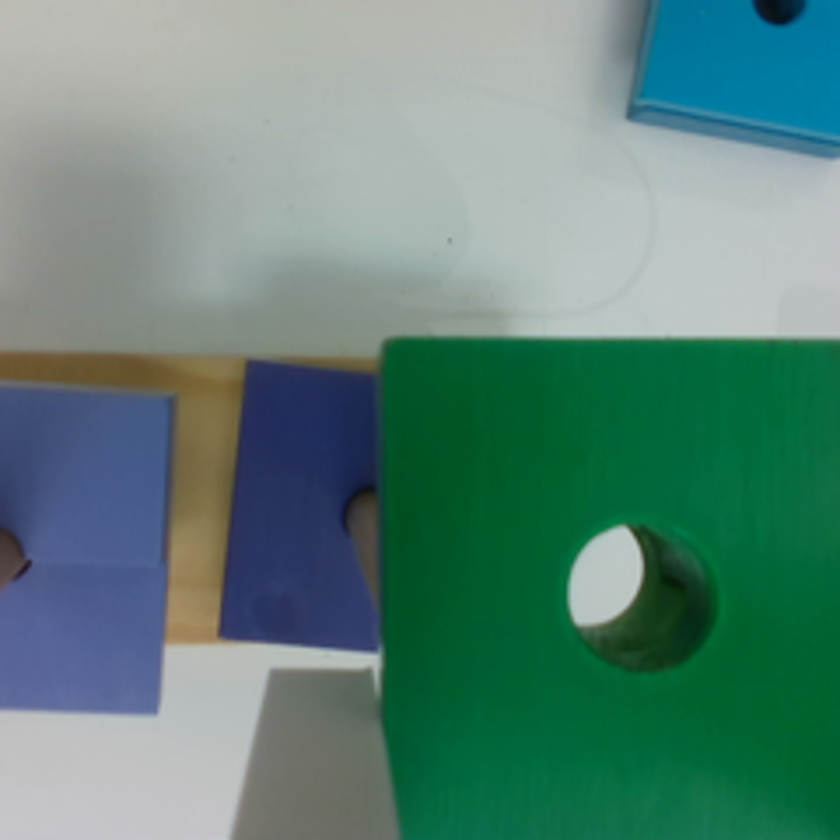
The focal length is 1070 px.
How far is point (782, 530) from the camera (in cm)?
10.4
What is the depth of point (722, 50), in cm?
30.9
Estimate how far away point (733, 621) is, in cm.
10.4
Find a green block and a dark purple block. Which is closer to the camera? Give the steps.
Green block: at (729, 708), depth: about 10.4 cm
Dark purple block: at (295, 589), depth: about 30.1 cm
Depths: 10.4 < 30.1
Answer: green block
